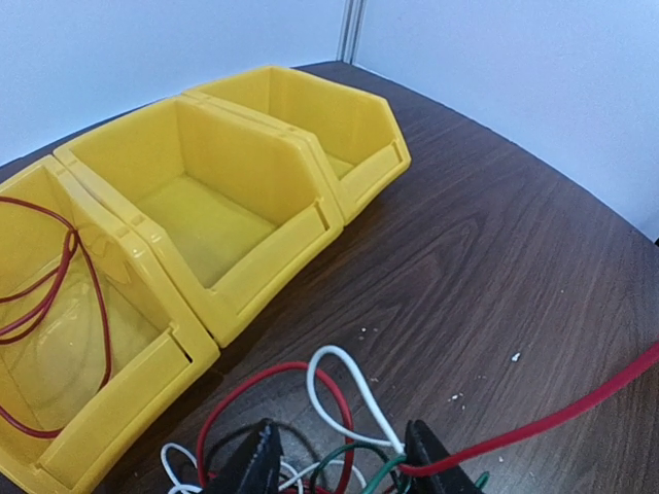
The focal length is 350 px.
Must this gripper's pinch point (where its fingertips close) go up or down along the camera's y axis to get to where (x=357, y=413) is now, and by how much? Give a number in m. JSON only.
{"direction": "down", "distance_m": 0.034}

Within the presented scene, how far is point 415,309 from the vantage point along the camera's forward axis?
236 millimetres

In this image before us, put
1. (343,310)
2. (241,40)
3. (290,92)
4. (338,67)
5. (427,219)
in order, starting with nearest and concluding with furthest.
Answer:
(343,310) → (427,219) → (290,92) → (241,40) → (338,67)

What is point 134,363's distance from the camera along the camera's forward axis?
134mm

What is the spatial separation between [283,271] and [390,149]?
6.46 inches

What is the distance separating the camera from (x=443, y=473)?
0.064 meters

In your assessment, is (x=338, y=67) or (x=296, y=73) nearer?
(x=296, y=73)

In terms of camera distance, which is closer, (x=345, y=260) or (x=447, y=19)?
(x=345, y=260)

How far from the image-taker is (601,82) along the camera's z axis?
37.1 centimetres

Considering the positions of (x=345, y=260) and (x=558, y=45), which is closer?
(x=345, y=260)

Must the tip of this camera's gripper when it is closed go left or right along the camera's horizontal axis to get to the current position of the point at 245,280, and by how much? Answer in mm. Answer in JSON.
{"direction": "left", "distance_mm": 50}

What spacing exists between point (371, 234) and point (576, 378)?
0.663 ft

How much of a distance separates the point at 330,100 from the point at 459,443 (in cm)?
30.4

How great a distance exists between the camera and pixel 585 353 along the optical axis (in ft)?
0.738

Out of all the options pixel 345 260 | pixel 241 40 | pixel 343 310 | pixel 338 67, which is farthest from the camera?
pixel 338 67

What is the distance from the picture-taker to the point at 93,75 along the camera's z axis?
338 mm

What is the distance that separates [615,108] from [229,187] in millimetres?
546

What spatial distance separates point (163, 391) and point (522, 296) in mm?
264

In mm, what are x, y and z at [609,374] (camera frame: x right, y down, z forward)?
(223, 96, 214)

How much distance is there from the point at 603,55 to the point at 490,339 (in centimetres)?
47.3

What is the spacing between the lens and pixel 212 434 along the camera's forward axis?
15.9 centimetres

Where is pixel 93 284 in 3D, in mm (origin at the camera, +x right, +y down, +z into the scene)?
(-172, 19, 202)

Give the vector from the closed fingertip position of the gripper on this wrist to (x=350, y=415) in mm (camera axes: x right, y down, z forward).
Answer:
(6, 34, 86)

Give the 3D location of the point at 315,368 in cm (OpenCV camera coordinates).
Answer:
(-1.3, 6.4, 19.4)

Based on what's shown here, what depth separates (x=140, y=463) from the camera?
0.457 ft

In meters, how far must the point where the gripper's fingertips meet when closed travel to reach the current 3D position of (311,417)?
0.091

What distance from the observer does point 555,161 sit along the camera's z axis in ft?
1.582
